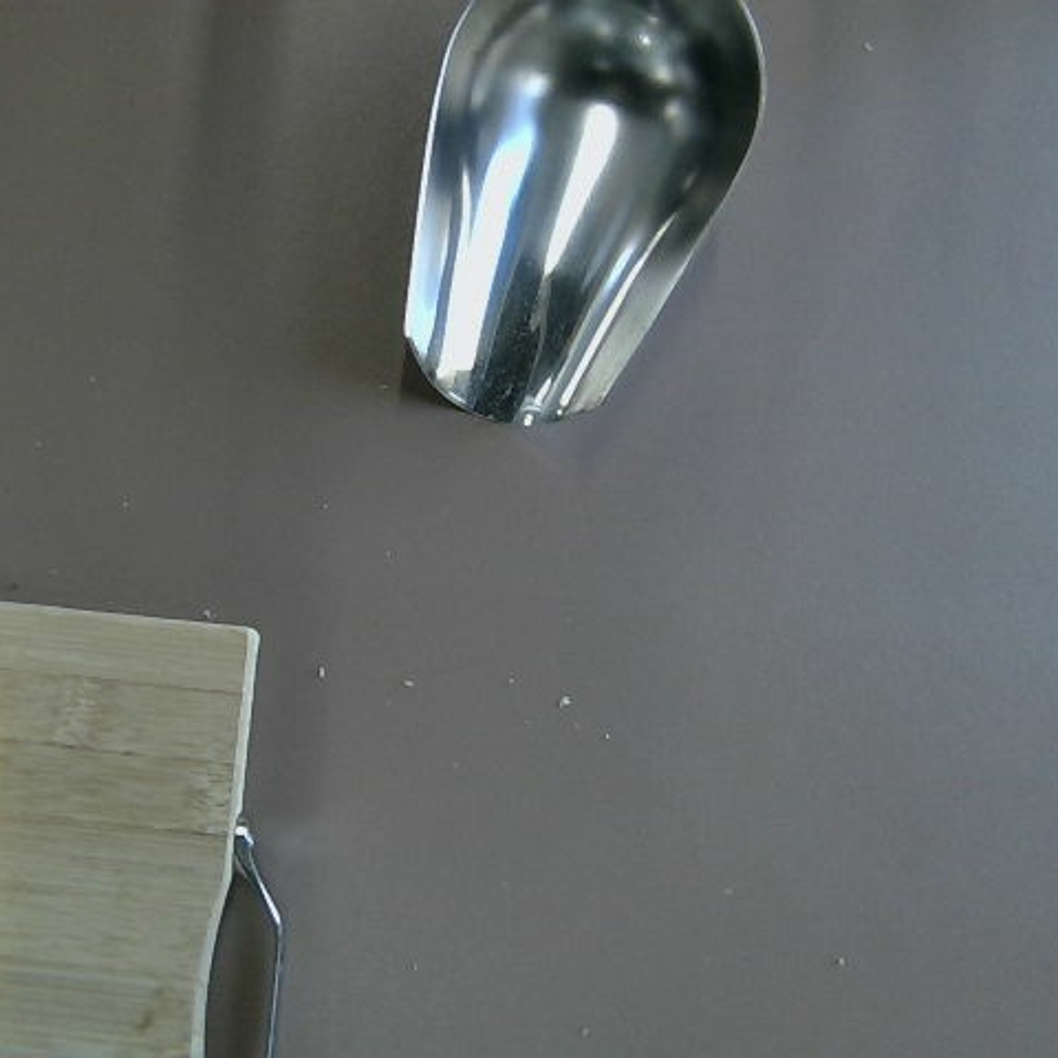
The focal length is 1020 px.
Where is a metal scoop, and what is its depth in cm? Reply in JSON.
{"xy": [591, 133], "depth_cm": 32.6}
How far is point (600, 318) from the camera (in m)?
0.33
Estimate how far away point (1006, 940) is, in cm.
33.2
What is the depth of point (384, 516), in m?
0.34
